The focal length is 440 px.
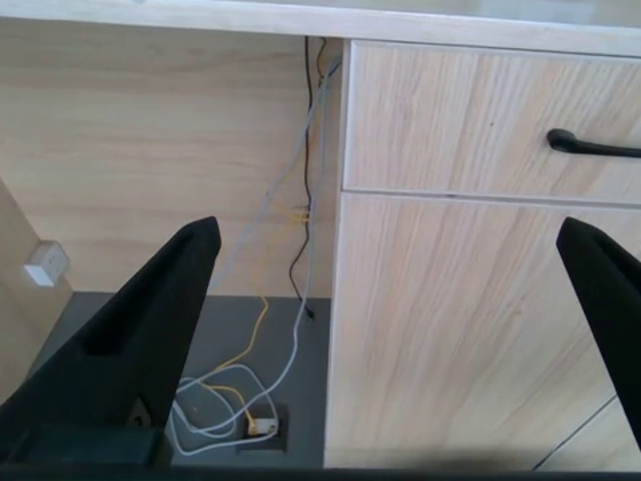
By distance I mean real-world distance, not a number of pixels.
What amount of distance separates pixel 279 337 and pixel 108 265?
0.49 m

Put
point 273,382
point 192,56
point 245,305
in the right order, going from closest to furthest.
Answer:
point 192,56
point 273,382
point 245,305

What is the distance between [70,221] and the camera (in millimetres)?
1151

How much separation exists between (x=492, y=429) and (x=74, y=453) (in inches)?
31.00

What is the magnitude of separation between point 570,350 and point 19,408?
2.010 ft

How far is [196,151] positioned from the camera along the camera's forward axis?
3.196 ft

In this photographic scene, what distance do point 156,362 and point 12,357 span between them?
4.133ft

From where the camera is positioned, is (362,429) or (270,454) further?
(270,454)

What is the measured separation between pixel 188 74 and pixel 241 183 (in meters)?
0.25

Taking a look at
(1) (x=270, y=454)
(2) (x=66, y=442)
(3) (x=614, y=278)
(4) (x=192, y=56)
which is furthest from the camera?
(1) (x=270, y=454)

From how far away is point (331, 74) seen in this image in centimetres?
80.5

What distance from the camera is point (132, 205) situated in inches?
43.12

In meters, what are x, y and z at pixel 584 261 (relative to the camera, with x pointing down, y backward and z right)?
(0.006, -0.113, 0.069)

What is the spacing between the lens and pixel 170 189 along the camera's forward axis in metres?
1.05

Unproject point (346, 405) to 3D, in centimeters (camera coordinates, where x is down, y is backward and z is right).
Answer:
(25.8, -69.9, 4.2)

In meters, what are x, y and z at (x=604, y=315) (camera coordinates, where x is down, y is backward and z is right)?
(0.018, -0.103, 0.068)

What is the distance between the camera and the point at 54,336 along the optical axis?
1.24m

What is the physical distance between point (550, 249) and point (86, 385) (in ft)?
1.44

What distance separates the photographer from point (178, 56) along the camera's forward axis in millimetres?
836

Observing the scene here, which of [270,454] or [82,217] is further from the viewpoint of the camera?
[82,217]

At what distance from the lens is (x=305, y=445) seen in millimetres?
1035

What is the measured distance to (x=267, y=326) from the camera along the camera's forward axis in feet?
4.02

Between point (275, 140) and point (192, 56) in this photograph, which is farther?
point (275, 140)
